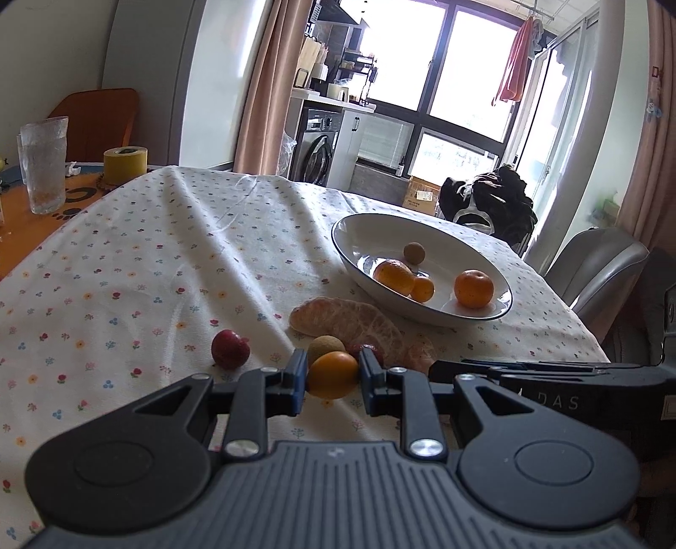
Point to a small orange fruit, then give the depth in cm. column 331, row 374, 12.6 centimetres
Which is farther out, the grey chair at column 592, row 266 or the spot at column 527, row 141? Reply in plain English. The spot at column 527, row 141 is further.
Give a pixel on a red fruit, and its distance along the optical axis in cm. column 230, row 349, 18.4 centimetres
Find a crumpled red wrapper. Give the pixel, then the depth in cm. I can't find the crumpled red wrapper in this picture.
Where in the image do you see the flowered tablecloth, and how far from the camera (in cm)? column 148, row 261, 25.8 centimetres
